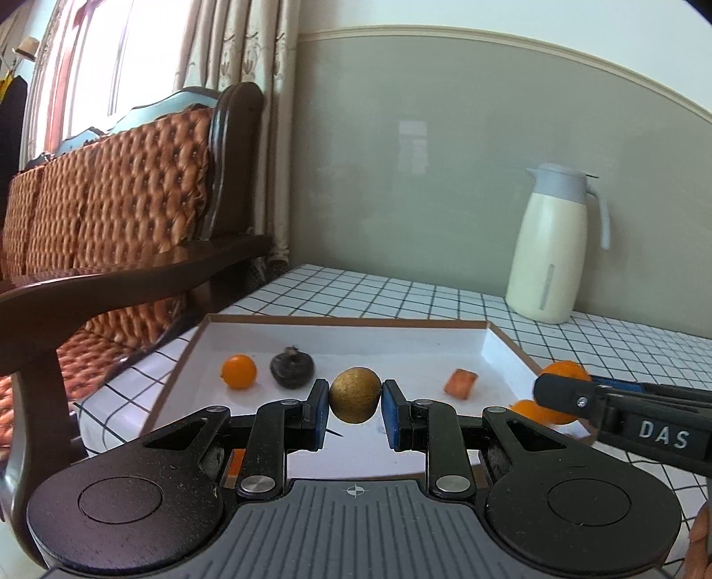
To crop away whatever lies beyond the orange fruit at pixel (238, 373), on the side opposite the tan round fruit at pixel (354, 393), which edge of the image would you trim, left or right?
left
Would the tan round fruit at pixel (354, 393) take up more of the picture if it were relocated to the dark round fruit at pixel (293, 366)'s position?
no
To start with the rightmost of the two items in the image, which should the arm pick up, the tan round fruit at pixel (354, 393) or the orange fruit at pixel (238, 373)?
the tan round fruit
